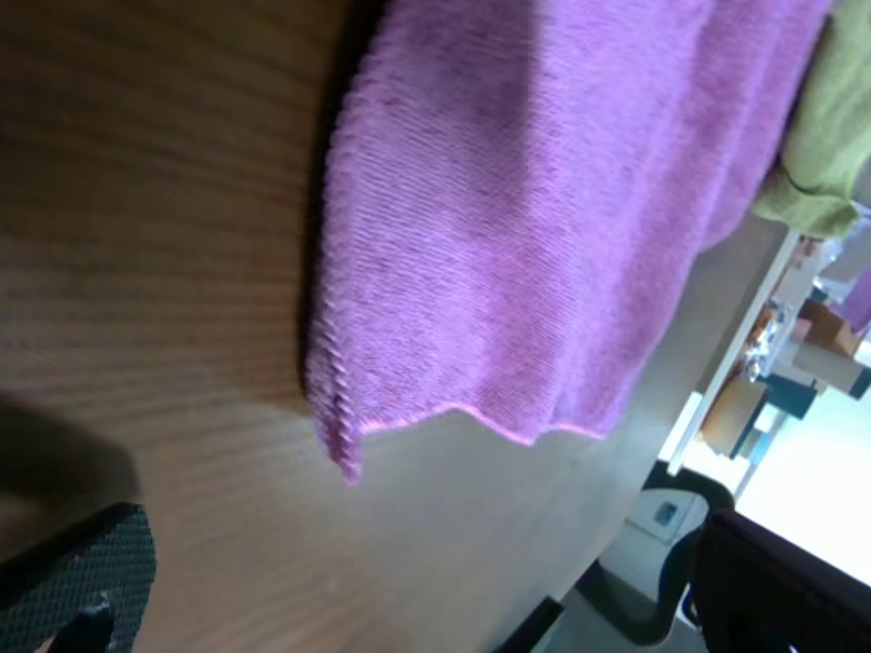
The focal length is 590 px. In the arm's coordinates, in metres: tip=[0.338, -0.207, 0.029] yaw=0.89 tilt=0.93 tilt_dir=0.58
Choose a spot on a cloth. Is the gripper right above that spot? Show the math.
Cloth: pixel (559, 133)
Spot straight below the gripper: (241, 412)
Gap right in the picture ≈ 0.083 m
Gap up in the picture ≈ 0.036 m
Picture right, in the arm's axes = (cos(yaw), sin(yaw)) = (cos(0.89), sin(0.89)) = (0.629, 0.777)
Picture up, in the arm's axes = (-sin(yaw), cos(yaw)) = (-0.777, 0.629)
Move = gap right · picture right + gap up · picture up = 0.083 · (0.629, 0.777) + 0.036 · (-0.777, 0.629) = (0.024, 0.087) m
Goal = tip + move = (0.338, -0.207) + (0.024, 0.087) = (0.362, -0.120) m
Length of the move = √(0.024² + 0.087²) = 0.090 m
Lined up (within 0.02 m)? 0.090 ≥ 0.02, so no
